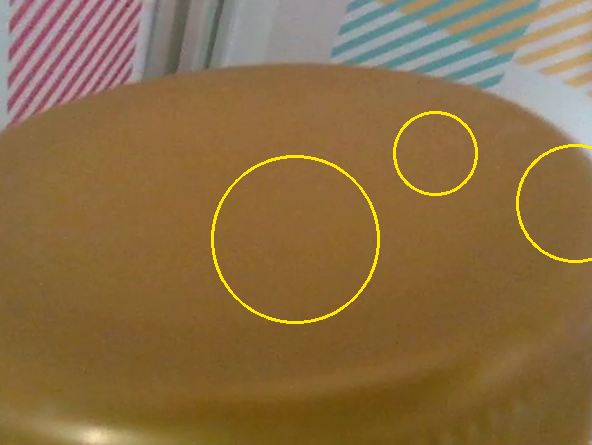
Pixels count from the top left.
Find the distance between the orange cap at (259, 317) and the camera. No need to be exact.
Roughly 52 mm.
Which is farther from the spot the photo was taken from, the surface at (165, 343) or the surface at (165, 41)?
The surface at (165, 41).
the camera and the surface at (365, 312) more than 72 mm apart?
No.
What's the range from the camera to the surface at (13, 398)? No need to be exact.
Roughly 47 mm.
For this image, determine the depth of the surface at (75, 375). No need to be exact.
Roughly 48 mm.
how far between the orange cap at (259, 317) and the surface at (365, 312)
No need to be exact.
Roughly 9 mm.
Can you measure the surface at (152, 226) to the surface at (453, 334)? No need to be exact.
Roughly 31 mm.
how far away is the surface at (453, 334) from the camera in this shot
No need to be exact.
Roughly 51 mm.
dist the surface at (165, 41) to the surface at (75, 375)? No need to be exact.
Roughly 313 mm.
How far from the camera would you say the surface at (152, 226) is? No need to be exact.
Roughly 63 mm.
